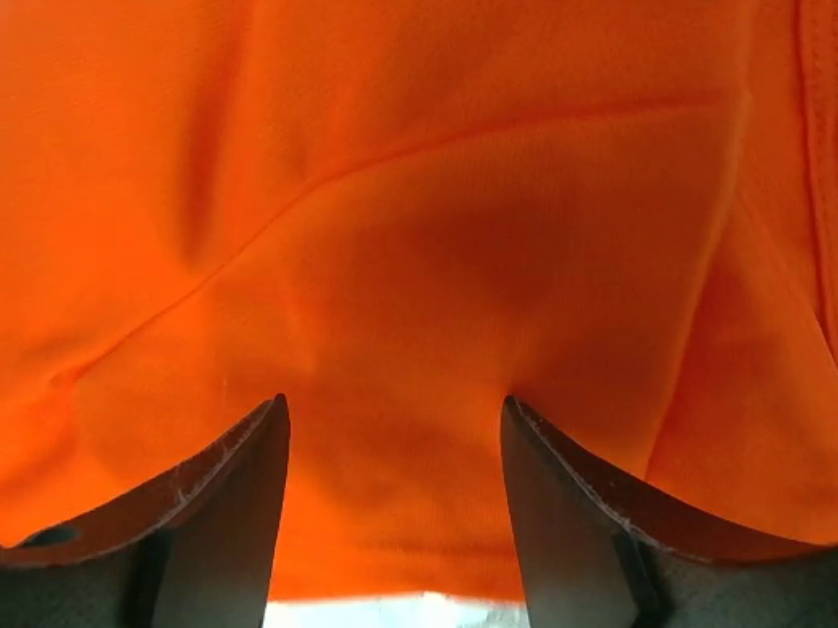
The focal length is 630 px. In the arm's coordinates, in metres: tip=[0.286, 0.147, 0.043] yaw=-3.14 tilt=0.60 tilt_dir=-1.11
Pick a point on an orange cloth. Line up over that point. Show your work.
Orange cloth: pixel (398, 187)
Going straight down, the gripper lands at: (400, 406)
Gap right in the image ~ 0.001 m
Gap up in the image ~ 0.053 m
Image right, in the arm's axes = (cos(yaw), sin(yaw)) = (cos(-3.14), sin(-3.14)) = (-1.000, -0.002)
Image up, in the arm's axes = (-sin(yaw), cos(yaw)) = (0.002, -1.000)
Move = gap right * image right + gap up * image up = 0.001 * (-1.000, -0.002) + 0.053 * (0.002, -1.000) = (-0.001, -0.053) m
Target = tip + move = (0.286, 0.147) + (-0.001, -0.053) = (0.285, 0.094) m
Length of the move = sqrt((-0.001)**2 + (-0.053)**2) = 0.053 m
Lined up before the move (within 0.02 m)? 0.053 >= 0.02, so no
